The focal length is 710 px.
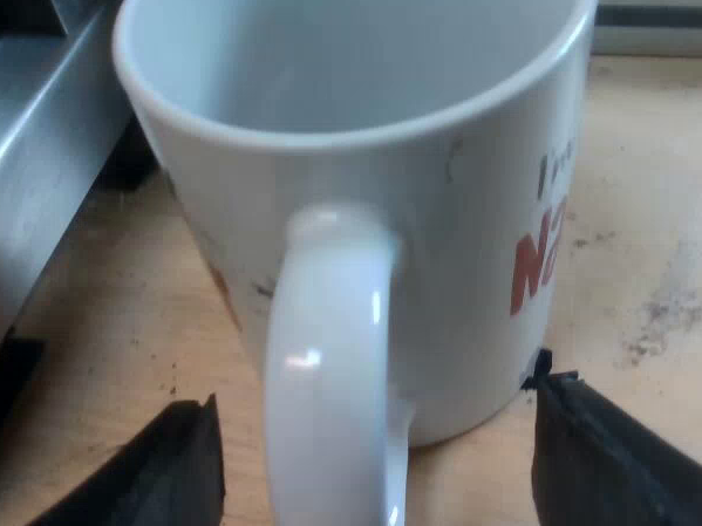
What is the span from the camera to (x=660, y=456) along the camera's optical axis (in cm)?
8.6

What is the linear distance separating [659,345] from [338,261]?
4.52 inches

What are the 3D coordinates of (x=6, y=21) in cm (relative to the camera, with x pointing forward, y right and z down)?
(20.9, -9.8, -6.9)

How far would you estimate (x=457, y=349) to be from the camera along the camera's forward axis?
0.142 m

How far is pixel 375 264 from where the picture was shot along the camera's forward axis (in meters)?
0.102

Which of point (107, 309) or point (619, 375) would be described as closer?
point (619, 375)

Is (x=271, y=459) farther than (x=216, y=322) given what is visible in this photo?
No

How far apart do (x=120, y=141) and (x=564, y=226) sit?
0.141 m

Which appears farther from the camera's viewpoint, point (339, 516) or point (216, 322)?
point (216, 322)

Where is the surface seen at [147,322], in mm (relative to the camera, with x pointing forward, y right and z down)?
(206, -58, 17)

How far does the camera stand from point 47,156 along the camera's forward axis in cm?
19.7

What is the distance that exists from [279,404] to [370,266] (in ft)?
0.077

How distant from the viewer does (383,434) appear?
0.095 meters

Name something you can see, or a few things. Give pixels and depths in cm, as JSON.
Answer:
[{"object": "mug", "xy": [362, 163], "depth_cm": 10.2}]

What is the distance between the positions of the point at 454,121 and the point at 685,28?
0.188 meters

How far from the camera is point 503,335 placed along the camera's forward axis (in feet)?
0.489

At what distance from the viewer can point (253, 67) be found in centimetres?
15.9

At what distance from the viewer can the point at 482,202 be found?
0.115 meters
